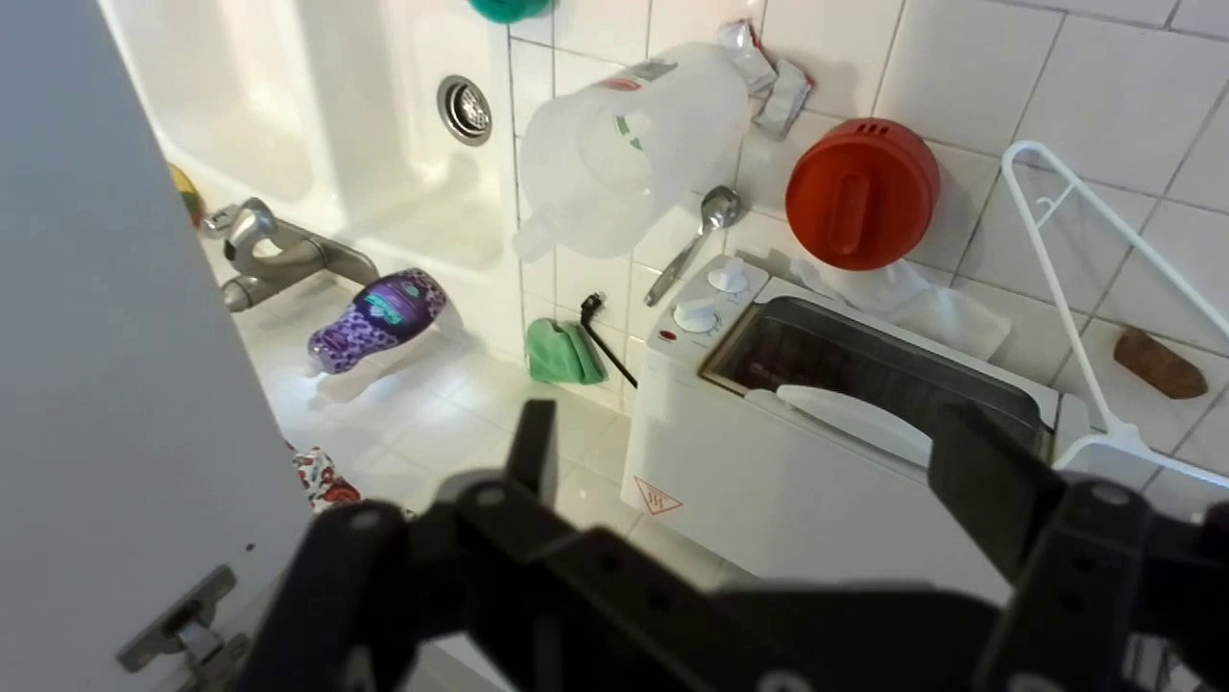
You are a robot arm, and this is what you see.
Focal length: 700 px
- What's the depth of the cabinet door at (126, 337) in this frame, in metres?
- Approximately 0.325 m.
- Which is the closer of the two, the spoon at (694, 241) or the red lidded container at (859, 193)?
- That would be the red lidded container.
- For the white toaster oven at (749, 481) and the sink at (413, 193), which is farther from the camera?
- The sink, I'd say.
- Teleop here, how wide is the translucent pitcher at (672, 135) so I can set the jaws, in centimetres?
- Just about 11.6 cm.
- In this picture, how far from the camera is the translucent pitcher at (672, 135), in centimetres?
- About 54.7 cm from the camera.
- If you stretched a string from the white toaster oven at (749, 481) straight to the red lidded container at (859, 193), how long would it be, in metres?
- roughly 0.268 m
